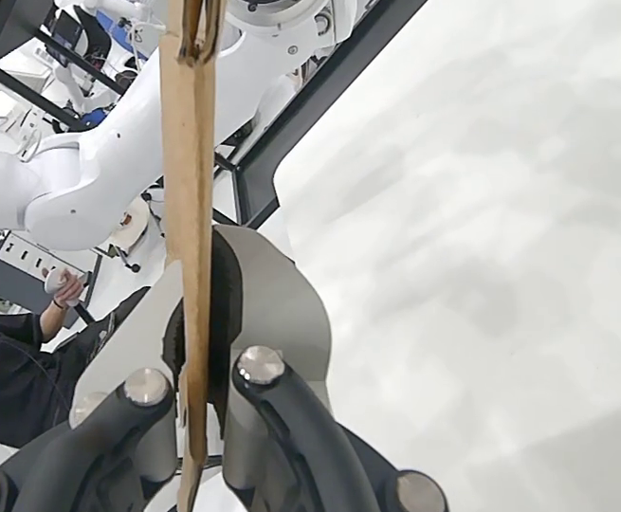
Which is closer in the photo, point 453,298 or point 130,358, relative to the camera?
point 130,358

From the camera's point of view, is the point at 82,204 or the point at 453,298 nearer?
the point at 453,298

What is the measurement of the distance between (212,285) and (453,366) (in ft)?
0.771

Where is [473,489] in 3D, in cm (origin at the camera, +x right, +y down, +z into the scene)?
(8.4, 12.4, 26.6)

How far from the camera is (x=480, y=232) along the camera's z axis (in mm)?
338

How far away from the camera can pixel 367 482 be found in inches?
2.78

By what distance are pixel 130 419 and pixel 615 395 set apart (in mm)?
244

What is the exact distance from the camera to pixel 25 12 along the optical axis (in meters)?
0.735

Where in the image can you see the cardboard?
[188,162]

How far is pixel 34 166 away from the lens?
0.421 m

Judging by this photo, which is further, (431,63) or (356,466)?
(431,63)

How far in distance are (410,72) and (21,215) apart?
420 millimetres

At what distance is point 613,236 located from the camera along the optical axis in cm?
27.9

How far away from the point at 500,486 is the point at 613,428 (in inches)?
2.41

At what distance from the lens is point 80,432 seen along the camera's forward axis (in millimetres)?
70

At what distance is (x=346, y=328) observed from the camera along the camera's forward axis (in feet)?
1.251

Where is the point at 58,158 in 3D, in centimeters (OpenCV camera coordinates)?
(-25.0, -9.2, 42.0)

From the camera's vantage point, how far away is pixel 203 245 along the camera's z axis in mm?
93
